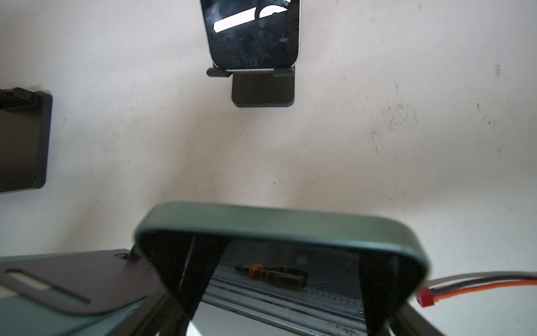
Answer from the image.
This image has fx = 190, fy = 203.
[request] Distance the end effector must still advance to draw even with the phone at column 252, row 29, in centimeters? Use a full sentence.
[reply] The phone at column 252, row 29 lies ahead of the gripper tips, along the gripper axis, by 10.8cm.
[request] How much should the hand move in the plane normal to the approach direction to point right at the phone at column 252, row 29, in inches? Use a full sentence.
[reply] To line the gripper up with the phone at column 252, row 29 in its own frame, it should move 0.7in to the left and 4.3in up.
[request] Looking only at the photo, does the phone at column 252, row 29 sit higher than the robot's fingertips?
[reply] Yes.
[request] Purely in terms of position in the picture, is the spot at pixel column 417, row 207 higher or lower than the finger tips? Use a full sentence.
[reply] In the picture, the spot at pixel column 417, row 207 appears higher than the finger tips.
